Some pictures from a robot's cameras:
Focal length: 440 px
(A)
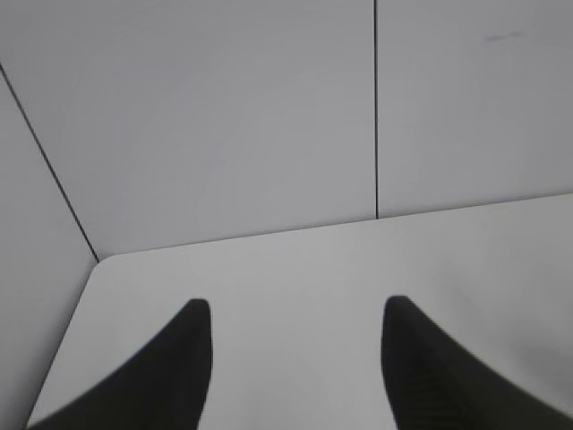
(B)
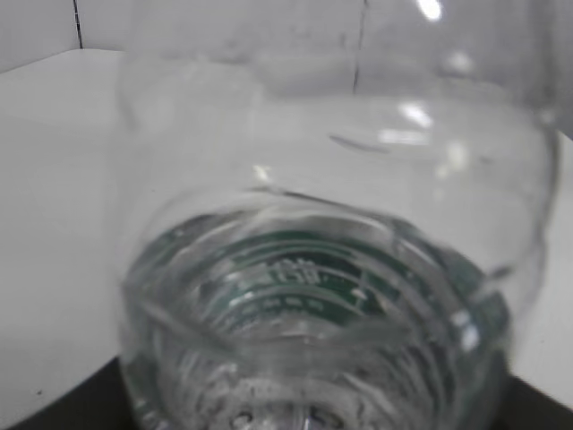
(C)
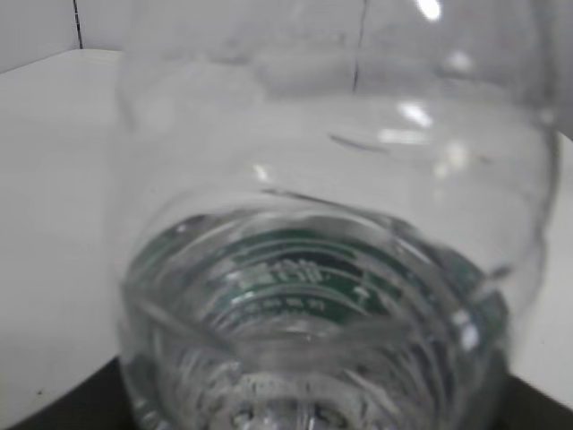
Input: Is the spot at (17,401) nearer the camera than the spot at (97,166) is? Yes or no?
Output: Yes.
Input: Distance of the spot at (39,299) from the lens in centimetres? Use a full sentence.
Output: Relative to the camera, the spot at (39,299) sits at a depth of 20.5 cm.
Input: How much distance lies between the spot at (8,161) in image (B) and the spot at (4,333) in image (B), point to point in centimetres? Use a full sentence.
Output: The 3D distance between the spot at (8,161) in image (B) and the spot at (4,333) in image (B) comes to 18.3 cm.
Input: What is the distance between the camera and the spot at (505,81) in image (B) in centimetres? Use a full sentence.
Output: The distance between the lens and the spot at (505,81) in image (B) is 60.3 cm.
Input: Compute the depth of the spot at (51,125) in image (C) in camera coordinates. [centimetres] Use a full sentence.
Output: In camera coordinates, the spot at (51,125) in image (C) has a depth of 38.6 cm.
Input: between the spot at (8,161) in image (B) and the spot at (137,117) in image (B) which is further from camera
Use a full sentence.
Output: Measured from the camera, the farther of the spot at (8,161) in image (B) and the spot at (137,117) in image (B) is the spot at (137,117) in image (B).
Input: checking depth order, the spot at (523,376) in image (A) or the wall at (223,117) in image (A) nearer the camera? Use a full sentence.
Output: Looking at the spot at (523,376) in image (A) and the wall at (223,117) in image (A), what sits nearer the lens is the spot at (523,376) in image (A).
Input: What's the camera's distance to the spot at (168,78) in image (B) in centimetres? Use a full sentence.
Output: The z-distance from the camera to the spot at (168,78) in image (B) is 52.8 cm.
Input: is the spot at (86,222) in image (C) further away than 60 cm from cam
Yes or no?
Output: No.
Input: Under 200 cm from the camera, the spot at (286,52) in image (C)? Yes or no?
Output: Yes.
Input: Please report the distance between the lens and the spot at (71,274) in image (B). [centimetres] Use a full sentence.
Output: The camera is separated from the spot at (71,274) in image (B) by 22.3 cm.
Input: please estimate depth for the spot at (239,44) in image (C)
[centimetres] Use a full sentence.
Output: From where the picture was taken, the spot at (239,44) in image (C) is about 61.2 cm away.
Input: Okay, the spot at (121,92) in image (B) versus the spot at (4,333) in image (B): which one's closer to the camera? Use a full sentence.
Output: Of the spot at (121,92) in image (B) and the spot at (4,333) in image (B), the camera is closer to the spot at (4,333) in image (B).
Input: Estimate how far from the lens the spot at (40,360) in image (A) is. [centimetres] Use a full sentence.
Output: The scene depth at the spot at (40,360) in image (A) is 49.2 cm.
